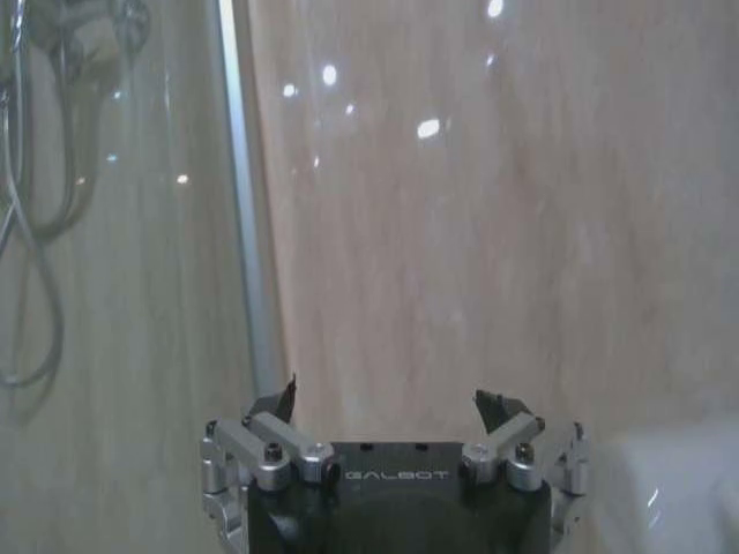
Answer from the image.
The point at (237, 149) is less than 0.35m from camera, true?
Nope.
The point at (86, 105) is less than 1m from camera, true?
Yep.
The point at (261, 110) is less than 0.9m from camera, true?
Yep.
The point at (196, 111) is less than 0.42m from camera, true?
Nope.
